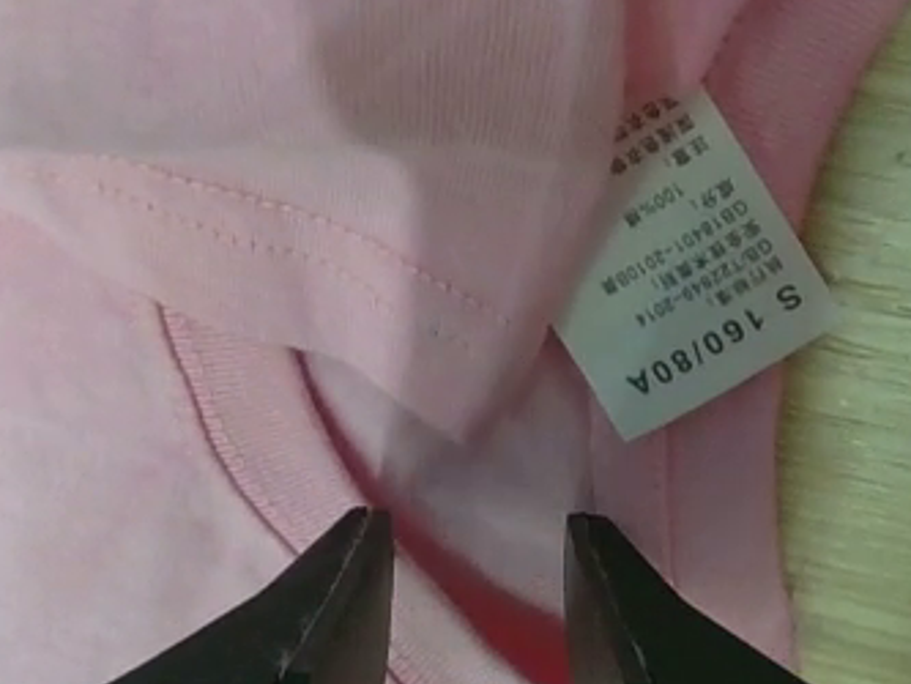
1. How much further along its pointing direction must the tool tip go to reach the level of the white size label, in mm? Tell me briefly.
11 millimetres in the pointing direction.
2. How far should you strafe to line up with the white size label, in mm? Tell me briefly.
About 28 millimetres right, I think.
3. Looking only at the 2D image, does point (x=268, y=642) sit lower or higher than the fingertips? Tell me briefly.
In the 2D image, point (x=268, y=642) appears lower than the fingertips.
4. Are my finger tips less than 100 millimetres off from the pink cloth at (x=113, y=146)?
yes
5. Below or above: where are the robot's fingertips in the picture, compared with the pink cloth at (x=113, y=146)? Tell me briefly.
In the picture, the robot's fingertips are below the pink cloth at (x=113, y=146).
